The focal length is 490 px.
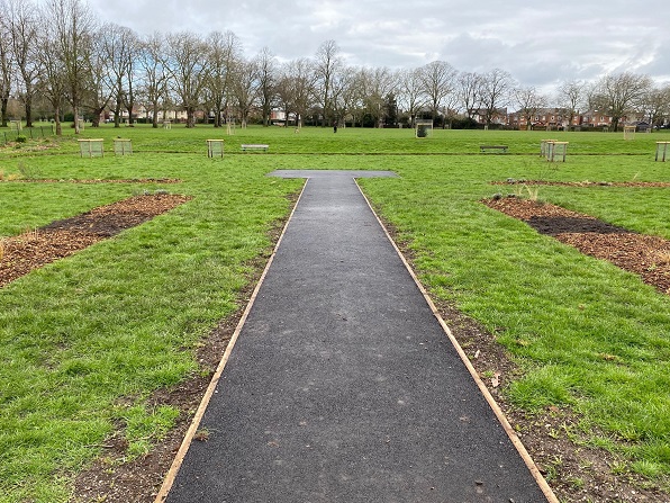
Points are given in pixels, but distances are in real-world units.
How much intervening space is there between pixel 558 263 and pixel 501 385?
14.1ft

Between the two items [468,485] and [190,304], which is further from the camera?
[190,304]

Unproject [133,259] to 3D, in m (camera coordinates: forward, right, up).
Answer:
(7.83, -3.19, -0.12)

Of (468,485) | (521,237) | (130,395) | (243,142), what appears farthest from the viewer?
(243,142)

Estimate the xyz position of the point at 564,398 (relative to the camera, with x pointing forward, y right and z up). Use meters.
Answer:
(3.90, 1.82, -1.16)

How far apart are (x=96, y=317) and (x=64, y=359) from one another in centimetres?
99

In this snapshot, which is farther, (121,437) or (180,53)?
(180,53)

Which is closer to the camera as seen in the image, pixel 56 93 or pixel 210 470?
pixel 210 470

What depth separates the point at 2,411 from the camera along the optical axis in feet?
12.0

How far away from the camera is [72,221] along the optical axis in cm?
1070

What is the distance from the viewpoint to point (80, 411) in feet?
12.1

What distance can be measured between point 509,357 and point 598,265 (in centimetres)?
397

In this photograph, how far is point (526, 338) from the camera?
5040 millimetres

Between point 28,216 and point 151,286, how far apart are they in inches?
251

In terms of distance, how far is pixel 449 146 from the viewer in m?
38.1

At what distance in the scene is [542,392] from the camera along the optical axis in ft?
13.2

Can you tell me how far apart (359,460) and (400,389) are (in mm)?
989

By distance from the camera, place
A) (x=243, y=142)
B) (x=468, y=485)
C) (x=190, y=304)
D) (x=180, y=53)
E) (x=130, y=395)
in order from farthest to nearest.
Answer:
1. (x=180, y=53)
2. (x=243, y=142)
3. (x=190, y=304)
4. (x=130, y=395)
5. (x=468, y=485)

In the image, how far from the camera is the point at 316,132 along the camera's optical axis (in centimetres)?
5841

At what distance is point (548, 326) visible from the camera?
5305 millimetres

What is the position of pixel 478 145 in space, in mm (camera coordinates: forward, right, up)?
(38461, 11169, 8238)

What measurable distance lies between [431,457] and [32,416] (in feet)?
9.31

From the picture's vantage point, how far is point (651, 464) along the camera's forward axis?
10.3 feet
